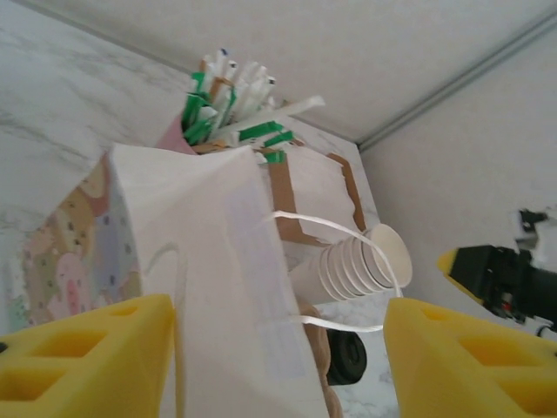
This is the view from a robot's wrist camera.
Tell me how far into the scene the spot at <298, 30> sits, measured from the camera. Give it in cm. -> 63.9
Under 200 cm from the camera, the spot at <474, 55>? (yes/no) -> Yes.
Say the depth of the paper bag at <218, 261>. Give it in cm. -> 23.0
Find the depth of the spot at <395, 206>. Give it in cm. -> 94.9
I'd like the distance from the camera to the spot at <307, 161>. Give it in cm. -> 72.0
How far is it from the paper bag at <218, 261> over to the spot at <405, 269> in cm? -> 32.9
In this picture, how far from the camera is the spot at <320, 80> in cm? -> 77.3
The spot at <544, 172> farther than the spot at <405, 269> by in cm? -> 22.7
